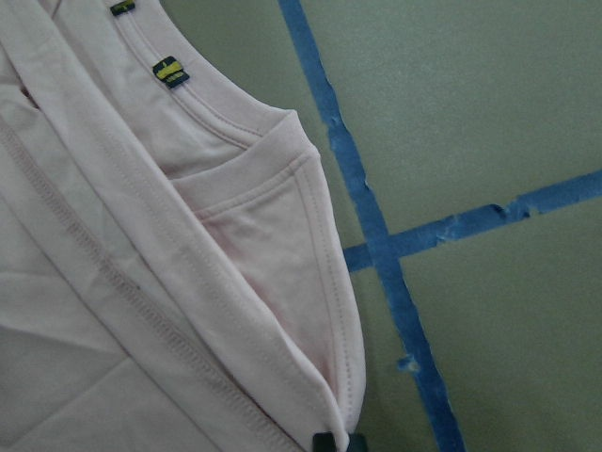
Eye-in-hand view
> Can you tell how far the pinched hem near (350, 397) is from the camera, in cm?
15.5 centimeters
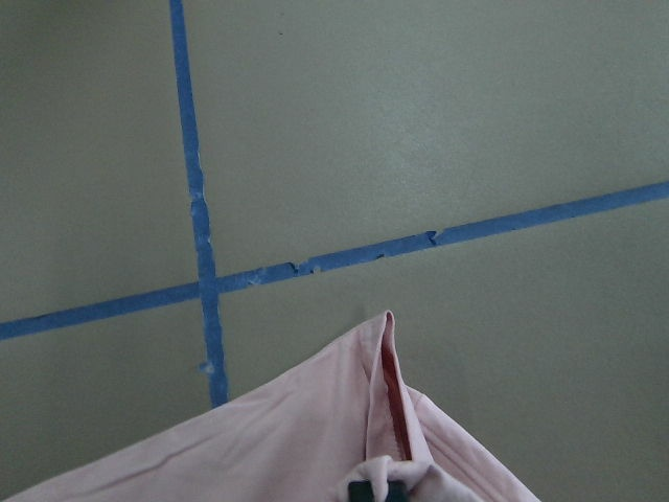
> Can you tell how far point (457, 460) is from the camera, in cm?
22.5 centimeters
